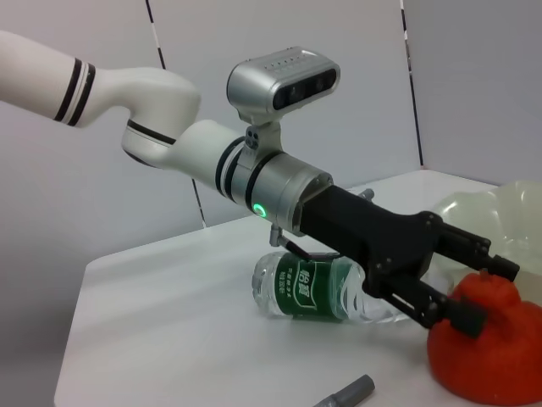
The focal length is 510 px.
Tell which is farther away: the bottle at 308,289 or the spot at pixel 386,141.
The spot at pixel 386,141.

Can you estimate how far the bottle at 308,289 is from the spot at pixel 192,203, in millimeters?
446mm.

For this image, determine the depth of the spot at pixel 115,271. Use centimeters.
72.5cm.

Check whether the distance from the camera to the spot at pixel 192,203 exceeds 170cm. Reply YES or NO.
NO.

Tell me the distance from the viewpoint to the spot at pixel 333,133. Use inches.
34.7in.

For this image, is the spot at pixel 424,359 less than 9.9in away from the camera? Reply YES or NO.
NO.

